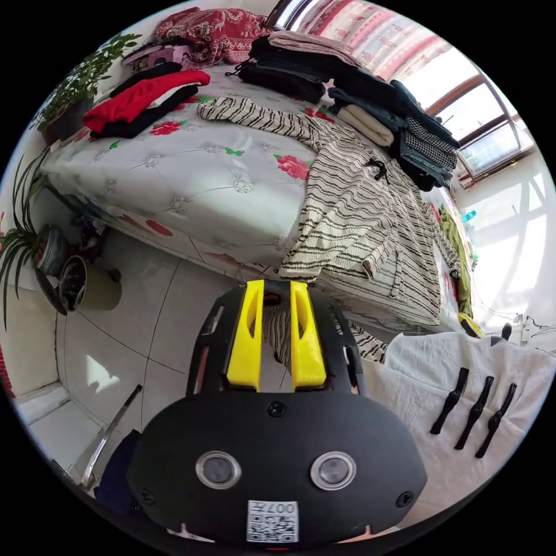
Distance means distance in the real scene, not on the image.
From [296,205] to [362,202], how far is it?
0.177m

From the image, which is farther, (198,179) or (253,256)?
(253,256)

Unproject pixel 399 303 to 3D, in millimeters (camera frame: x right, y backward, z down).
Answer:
(294, -339, 50)

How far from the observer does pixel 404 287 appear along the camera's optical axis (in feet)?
1.059

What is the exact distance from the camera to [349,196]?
0.996ft

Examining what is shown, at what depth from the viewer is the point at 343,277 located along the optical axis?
29.0 cm

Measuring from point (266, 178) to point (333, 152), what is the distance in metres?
0.228

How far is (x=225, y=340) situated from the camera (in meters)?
0.075

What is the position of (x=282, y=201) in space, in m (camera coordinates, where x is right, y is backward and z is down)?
(0.005, -0.255, -0.137)

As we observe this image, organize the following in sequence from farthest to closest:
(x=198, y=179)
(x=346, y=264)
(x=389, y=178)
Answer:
(x=389, y=178), (x=346, y=264), (x=198, y=179)

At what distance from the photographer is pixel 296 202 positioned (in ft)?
0.859

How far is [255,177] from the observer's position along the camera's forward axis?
0.820 ft

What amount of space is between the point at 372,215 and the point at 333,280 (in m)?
0.178

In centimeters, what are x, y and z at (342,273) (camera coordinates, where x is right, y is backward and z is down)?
(11.4, -28.5, -1.9)

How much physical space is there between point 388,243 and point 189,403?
40.8 centimetres

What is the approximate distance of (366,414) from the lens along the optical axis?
0.042m

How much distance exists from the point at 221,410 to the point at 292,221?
0.844 feet

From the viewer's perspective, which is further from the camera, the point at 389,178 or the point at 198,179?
the point at 389,178

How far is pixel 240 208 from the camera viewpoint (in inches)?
9.15

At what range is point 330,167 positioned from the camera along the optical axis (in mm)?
311

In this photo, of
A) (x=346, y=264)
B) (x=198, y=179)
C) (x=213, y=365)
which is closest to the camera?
(x=213, y=365)

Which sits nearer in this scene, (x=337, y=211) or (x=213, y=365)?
(x=213, y=365)

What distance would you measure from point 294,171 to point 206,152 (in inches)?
6.94
